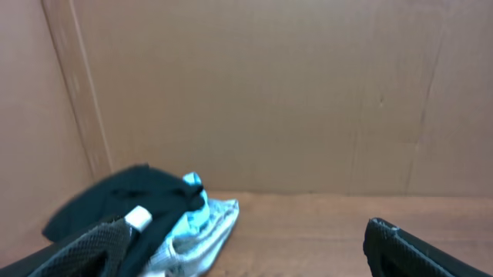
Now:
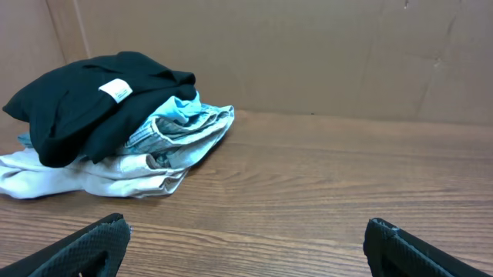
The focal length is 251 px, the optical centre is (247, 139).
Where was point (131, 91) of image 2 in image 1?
[150, 218]
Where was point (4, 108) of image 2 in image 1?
[43, 232]
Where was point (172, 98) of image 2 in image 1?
[185, 215]
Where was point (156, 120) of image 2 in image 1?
[172, 241]
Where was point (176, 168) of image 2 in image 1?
[189, 275]
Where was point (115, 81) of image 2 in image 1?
[137, 209]
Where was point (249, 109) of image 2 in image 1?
[252, 191]
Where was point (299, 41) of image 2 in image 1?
[292, 133]
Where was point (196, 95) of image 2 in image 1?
[204, 203]
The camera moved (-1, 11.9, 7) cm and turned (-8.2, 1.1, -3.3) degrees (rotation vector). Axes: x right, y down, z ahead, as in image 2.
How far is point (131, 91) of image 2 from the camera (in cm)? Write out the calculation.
Match in image 1: (150, 218)
Lens distortion: small
Corrected for the turn = (150, 218) rotated by (8.2, -1.1, 3.3) degrees = (144, 175)
Shift in y = 175 - 91 = 84 px
Pixels from centre = 175 - 139 = 36 px
Depth = (focal length · move down - pixels from centre · move ahead) / shift = (251 · 11.9 - 36 · 7) / 84 = (2986.9 - 252) / 84 = 2734.9 / 84 = 32.6 cm
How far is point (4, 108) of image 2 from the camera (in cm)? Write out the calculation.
Match in image 1: (43, 232)
Lens distortion: small
Corrected for the turn = (43, 232) rotated by (8.2, -1.1, 3.3) degrees = (39, 183)
Shift in y = 183 - 108 = 75 px
Pixels from centre = 183 - 139 = 44 px
Depth = (focal length · move down - pixels from centre · move ahead) / shift = (251 · 11.9 - 44 · 7) / 75 = (2986.9 - 308) / 75 = 2678.9 / 75 = 35.7 cm
